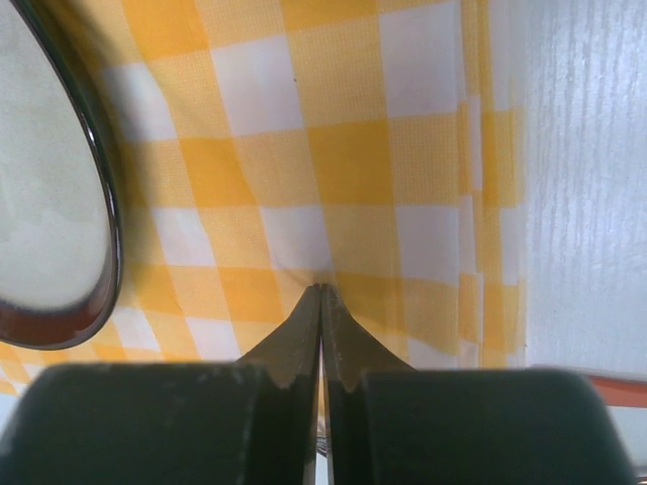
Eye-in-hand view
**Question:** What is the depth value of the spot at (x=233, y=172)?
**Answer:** roughly 5.2 inches

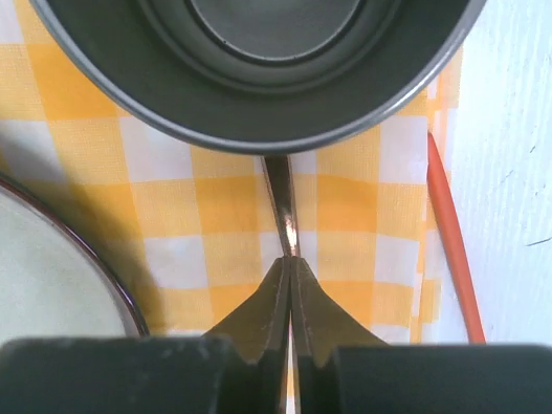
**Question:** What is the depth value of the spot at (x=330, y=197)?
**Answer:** roughly 6.6 inches

